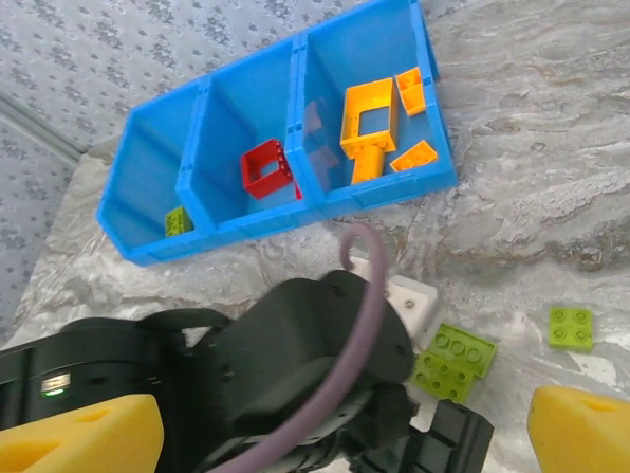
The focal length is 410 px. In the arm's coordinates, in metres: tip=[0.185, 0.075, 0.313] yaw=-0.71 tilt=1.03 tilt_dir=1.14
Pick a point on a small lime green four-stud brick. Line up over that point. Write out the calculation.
Small lime green four-stud brick: at (571, 325)
Where the gripper would land: (483, 458)
Gap right in the image ≈ 0.077 m
Gap up in the image ≈ 0.099 m
Image right, in the arm's axes = (cos(yaw), sin(yaw)) = (cos(-0.71), sin(-0.71)) = (0.758, -0.652)
Image up, in the arm's axes = (-sin(yaw), cos(yaw)) = (0.652, 0.758)
Move = gap right × image right + gap up × image up = 0.077 × (0.758, -0.652) + 0.099 × (0.652, 0.758) = (0.123, 0.025) m
Target = tip + move = (0.185, 0.075) + (0.123, 0.025) = (0.308, 0.100) m
Length of the move = √(0.123² + 0.025²) = 0.126 m
Lined up before moving (within 0.02 m)? 0.126 ≥ 0.02, so no
